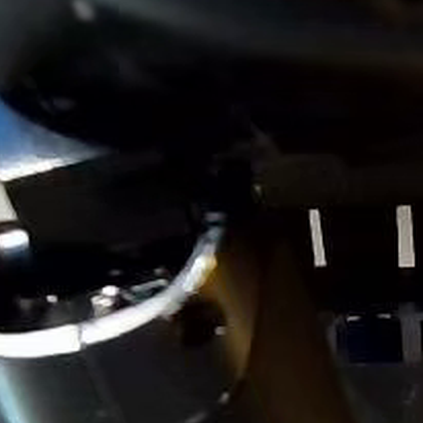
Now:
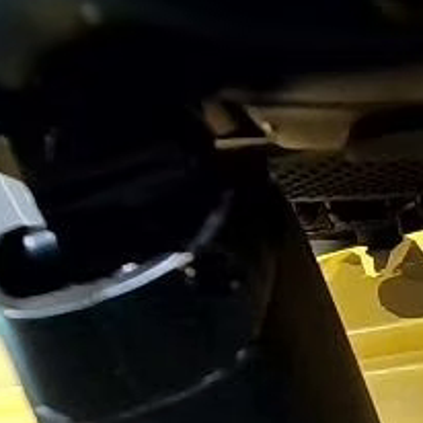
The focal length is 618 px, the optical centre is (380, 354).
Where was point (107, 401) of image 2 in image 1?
on the gripper
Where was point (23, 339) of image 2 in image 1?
on the gripper
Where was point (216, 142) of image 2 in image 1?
on the gripper
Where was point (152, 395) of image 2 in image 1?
on the gripper
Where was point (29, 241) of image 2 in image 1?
on the gripper
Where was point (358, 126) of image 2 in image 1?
on the gripper
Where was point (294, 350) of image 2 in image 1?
on the gripper
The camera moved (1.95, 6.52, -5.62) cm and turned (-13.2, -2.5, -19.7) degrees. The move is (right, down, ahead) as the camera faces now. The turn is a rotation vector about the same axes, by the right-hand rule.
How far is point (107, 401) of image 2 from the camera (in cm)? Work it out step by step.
Same point in image 1: it moves with the camera, so can't triangulate
Estimated depth ≈ 6.5 cm
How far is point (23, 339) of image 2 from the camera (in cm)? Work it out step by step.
Same point in image 1: it moves with the camera, so can't triangulate
Estimated depth ≈ 6.4 cm
